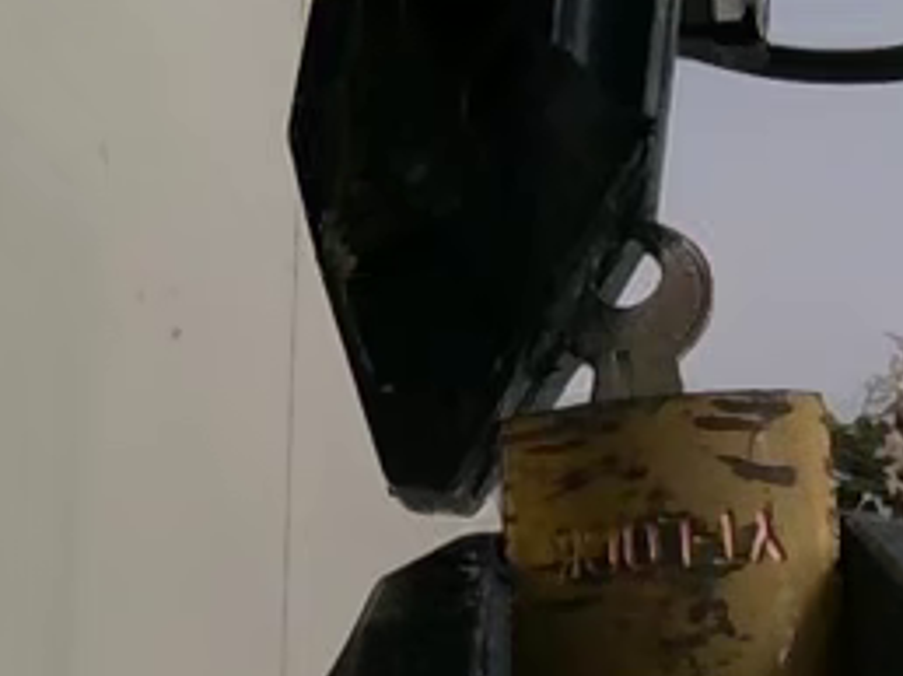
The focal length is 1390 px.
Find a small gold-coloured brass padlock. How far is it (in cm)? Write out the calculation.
Pixel: (673, 534)
Endpoints: (514, 567), (835, 548)
Apparent size = √((835 − 514)² + (567 − 548)²) = 322 px
True size ≈ 2.2 cm
Distance = focal length × true size ÷ apparent size = 1390 × 2.2 ÷ 322 = 9.5 cm
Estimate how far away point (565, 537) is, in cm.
9.7
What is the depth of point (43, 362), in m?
0.268
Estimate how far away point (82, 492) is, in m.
0.276
